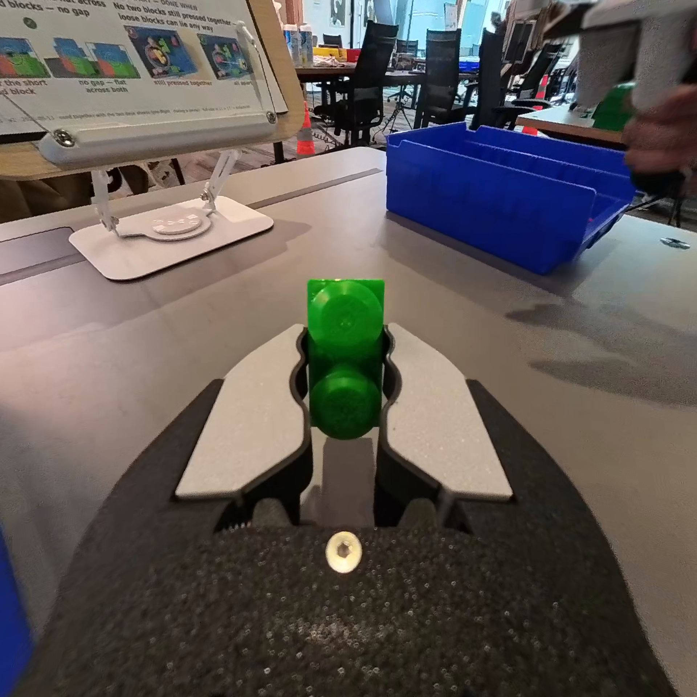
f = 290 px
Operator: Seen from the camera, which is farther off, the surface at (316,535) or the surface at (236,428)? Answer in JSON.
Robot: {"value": "surface at (236,428)"}
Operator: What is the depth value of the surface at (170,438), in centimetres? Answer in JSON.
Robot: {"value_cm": 7.3}
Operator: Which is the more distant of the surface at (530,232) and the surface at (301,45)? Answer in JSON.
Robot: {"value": "surface at (301,45)"}
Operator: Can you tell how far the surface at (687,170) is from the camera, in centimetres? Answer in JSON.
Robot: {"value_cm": 22.5}
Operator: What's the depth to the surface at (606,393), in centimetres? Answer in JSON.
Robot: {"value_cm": 23.9}
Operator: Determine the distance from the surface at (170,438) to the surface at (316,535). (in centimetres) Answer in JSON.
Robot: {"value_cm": 4.6}
